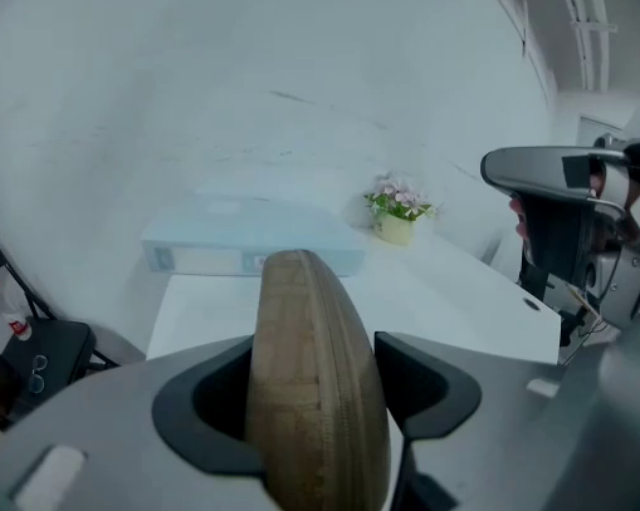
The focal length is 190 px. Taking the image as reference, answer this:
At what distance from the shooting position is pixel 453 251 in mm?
618

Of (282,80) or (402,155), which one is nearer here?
(282,80)

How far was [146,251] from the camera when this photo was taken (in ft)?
0.631

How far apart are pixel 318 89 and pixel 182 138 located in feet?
1.049

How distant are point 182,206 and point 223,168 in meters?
0.137

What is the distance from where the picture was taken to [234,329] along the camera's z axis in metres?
0.190

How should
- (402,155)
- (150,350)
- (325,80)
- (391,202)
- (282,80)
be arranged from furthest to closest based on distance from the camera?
(402,155)
(391,202)
(325,80)
(282,80)
(150,350)

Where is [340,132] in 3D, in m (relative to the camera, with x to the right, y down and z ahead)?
(0.052, -0.309, 0.422)

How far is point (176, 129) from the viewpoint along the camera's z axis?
28.6cm

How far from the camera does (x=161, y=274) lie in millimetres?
235

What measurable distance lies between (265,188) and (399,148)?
0.415 m

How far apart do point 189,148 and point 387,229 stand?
53.6cm

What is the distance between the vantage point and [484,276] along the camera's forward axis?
1.613ft

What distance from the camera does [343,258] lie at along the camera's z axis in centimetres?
29.9

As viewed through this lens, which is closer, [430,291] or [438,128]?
[430,291]

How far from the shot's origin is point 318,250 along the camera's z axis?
0.276 metres

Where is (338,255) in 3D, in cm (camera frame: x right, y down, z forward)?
(2.9, 0.0, 29.3)
